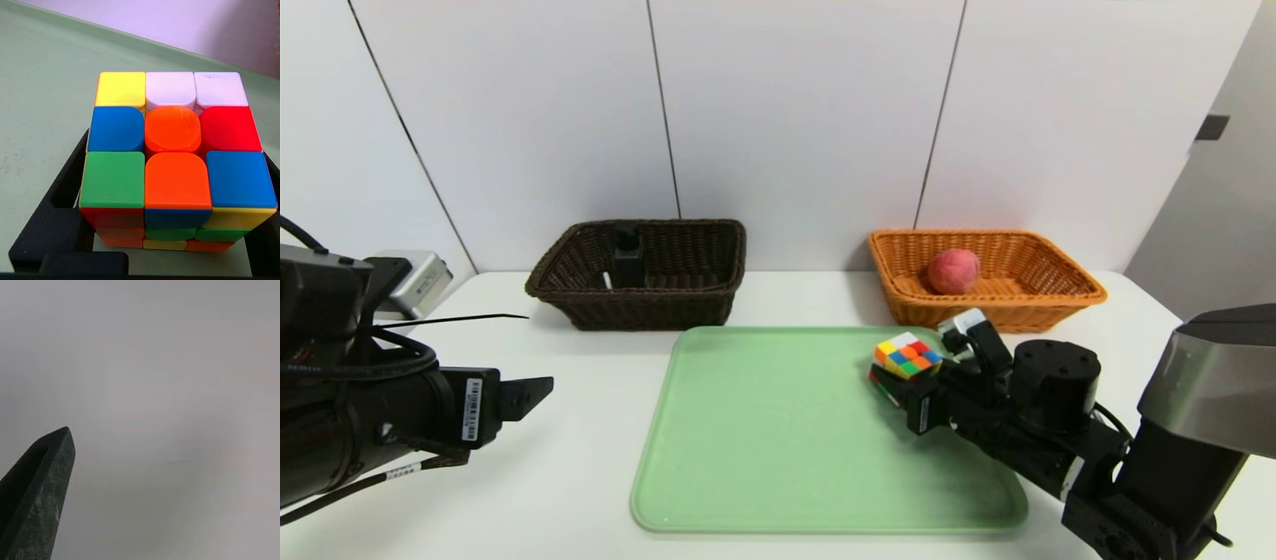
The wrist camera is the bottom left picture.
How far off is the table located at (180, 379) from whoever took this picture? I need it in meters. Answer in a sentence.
The camera is separated from the table located at (180, 379) by 0.269 meters.
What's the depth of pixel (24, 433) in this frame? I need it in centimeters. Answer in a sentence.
The distance between the lens and pixel (24, 433) is 27.7 centimeters.
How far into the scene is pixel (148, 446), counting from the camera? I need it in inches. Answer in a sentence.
Measured from the camera, pixel (148, 446) is 10.2 inches away.
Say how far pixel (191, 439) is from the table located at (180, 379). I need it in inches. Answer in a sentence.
The segment joining pixel (191, 439) and the table located at (180, 379) has a length of 1.5 inches.
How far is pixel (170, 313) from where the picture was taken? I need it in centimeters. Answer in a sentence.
Seen from the camera, pixel (170, 313) lies at a depth of 28.3 centimeters.
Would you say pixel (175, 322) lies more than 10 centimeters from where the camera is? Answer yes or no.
yes
